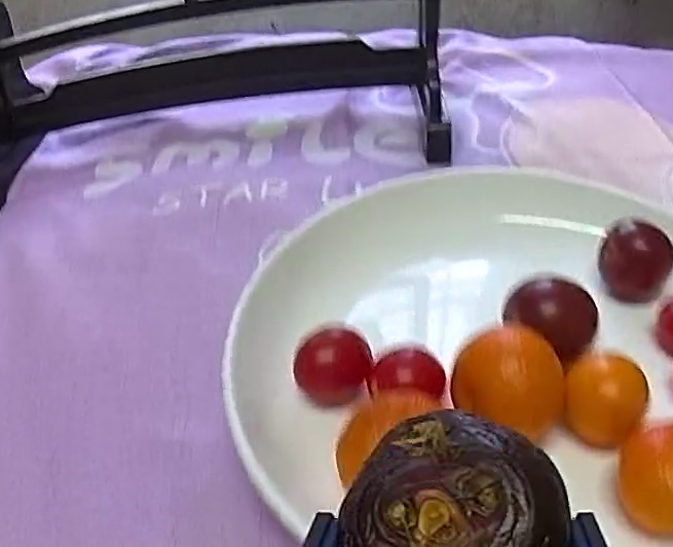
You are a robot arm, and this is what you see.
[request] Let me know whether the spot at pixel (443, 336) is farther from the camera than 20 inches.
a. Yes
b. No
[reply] b
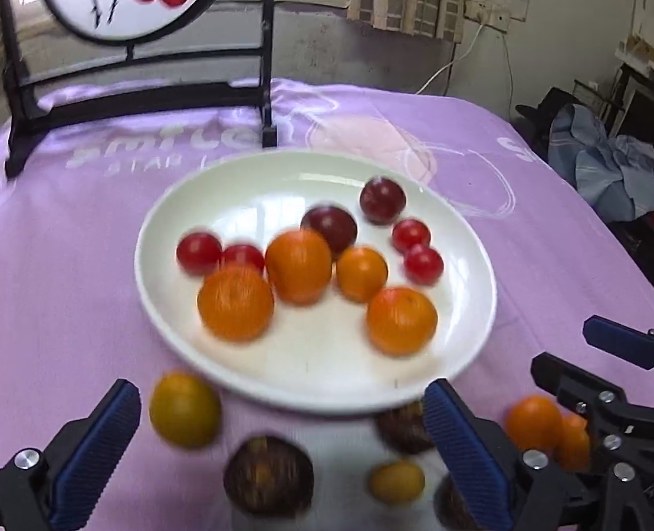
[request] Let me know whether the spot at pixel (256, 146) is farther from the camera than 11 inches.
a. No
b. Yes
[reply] b
